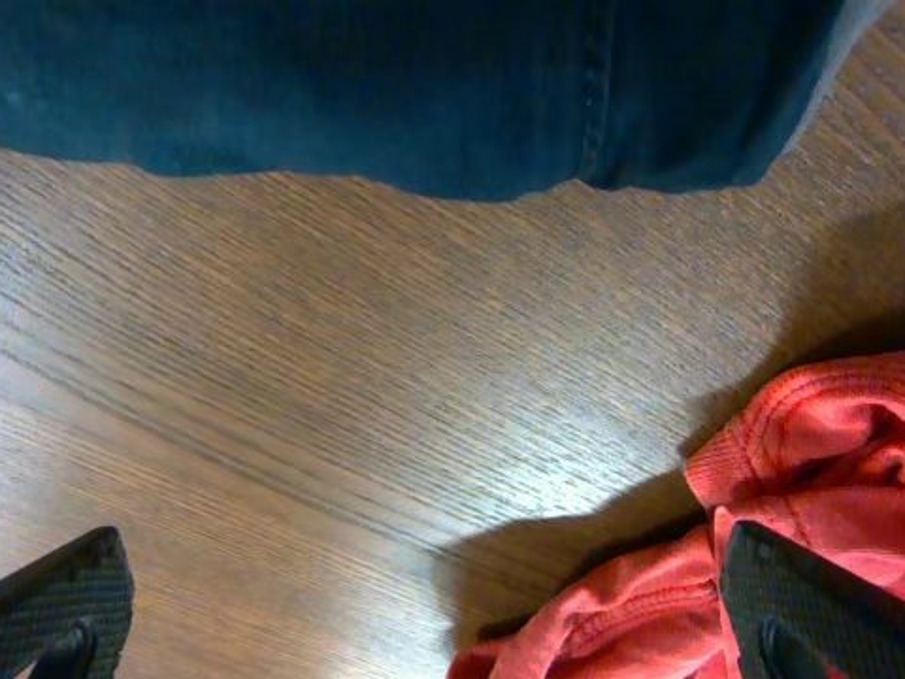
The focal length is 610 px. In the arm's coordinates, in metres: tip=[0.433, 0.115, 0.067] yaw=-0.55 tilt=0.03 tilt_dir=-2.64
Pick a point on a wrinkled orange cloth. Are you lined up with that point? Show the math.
Wrinkled orange cloth: at (872, 459)
Spot straight below the gripper: (433, 335)
Offset right in the image: about 0.115 m
Offset up in the image: about -0.025 m
Image right, in the arm's axes = (cos(yaw), sin(yaw)) = (cos(-0.55), sin(-0.55)) = (0.853, -0.523)
Image up, in the arm's axes = (-sin(yaw), cos(yaw)) = (0.523, 0.853)
Move = offset right * image right + offset up * image up = 0.115 * (0.853, -0.523) + (-0.025) * (0.523, 0.853) = (0.085, -0.081) m
Target = tip + move = (0.433, 0.115) + (0.085, -0.081) = (0.518, 0.034) m
Length of the move = sqrt(0.085^2 + (-0.081)^2) = 0.117 m
Lined up (within 0.02 m)? 0.117 >= 0.02, so no
